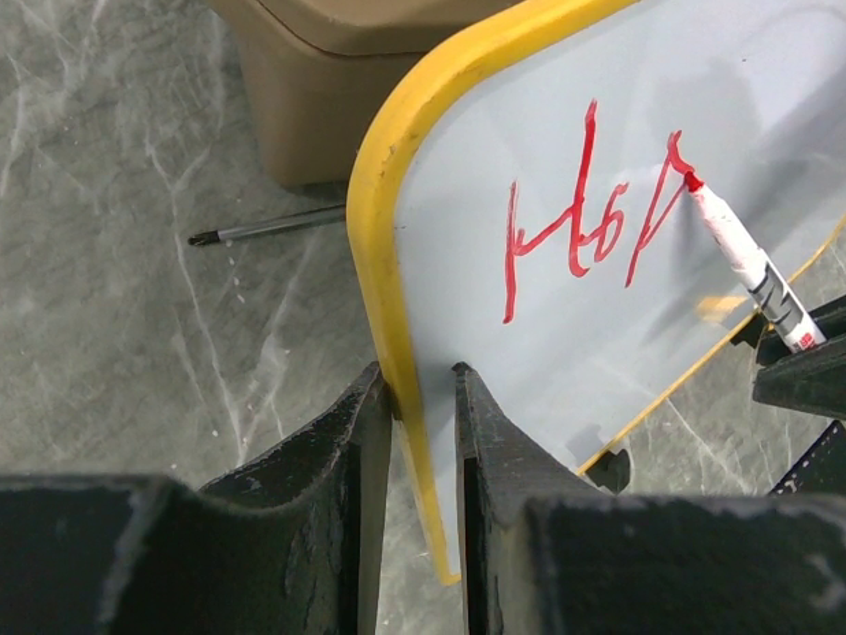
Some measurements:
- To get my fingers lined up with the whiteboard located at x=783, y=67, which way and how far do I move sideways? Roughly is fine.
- Probably 10 centimeters to the right.
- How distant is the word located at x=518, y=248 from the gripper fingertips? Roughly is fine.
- The word located at x=518, y=248 is 4 centimeters away.
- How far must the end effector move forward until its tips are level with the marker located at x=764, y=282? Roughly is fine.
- Still 4 centimeters.
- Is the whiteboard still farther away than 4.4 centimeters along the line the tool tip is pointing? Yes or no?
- yes
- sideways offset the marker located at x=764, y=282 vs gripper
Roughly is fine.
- Roughly 10 centimeters to the right for the marker located at x=764, y=282.
